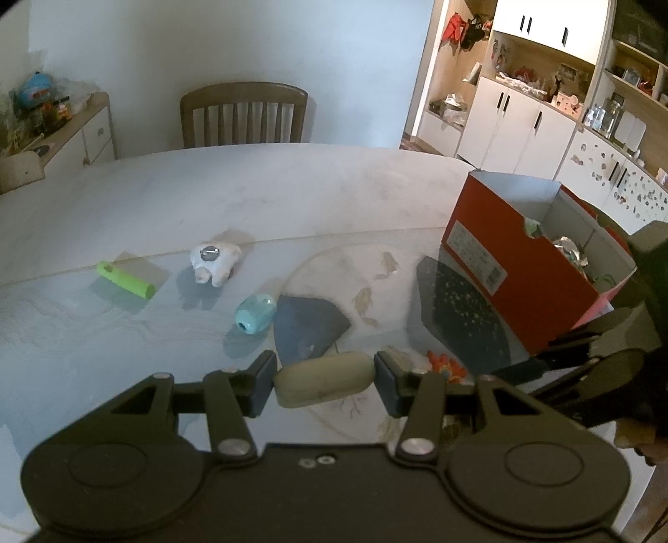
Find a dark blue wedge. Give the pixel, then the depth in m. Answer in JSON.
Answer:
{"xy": [307, 330], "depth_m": 0.274}

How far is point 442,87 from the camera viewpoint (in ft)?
8.291

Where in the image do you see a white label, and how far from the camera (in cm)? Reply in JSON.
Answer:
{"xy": [474, 256], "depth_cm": 34.8}

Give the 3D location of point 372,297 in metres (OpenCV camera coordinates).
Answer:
(0.044, 0.013, 0.313)

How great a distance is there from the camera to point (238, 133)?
1.030 m

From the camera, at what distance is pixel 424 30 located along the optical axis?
0.966 metres

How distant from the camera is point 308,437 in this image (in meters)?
0.206

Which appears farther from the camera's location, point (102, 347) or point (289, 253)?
point (289, 253)

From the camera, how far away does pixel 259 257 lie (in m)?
0.331

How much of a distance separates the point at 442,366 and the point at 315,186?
1.057ft

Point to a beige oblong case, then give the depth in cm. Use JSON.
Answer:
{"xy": [324, 384], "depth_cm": 14.0}

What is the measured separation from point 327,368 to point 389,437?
0.113 meters

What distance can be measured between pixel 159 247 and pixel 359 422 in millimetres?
281

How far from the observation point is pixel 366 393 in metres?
0.238

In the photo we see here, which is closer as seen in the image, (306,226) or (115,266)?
(115,266)

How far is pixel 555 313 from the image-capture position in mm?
250

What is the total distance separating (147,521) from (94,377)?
0.242 m

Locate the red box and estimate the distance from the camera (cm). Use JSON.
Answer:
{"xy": [522, 284], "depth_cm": 28.8}

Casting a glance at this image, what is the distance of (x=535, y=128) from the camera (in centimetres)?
165.0

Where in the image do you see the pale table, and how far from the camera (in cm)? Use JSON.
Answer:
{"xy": [292, 188], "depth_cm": 44.2}

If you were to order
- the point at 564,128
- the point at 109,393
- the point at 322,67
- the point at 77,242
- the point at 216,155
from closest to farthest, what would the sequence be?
the point at 109,393 → the point at 77,242 → the point at 216,155 → the point at 322,67 → the point at 564,128

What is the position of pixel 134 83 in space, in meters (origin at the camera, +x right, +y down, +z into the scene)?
(-0.711, -0.734, 0.786)
